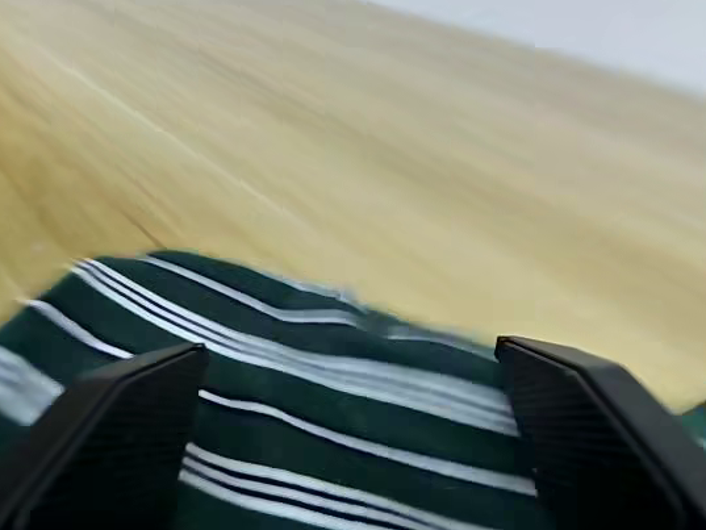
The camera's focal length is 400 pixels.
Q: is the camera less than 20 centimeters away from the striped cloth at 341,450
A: yep
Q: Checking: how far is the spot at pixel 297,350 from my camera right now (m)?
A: 0.117 meters
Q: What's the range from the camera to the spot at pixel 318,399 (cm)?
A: 10.4 centimeters
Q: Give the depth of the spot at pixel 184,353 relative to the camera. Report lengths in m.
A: 0.088 meters
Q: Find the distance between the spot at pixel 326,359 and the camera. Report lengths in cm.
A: 11.5 centimeters
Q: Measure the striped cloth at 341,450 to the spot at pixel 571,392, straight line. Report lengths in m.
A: 0.055 meters
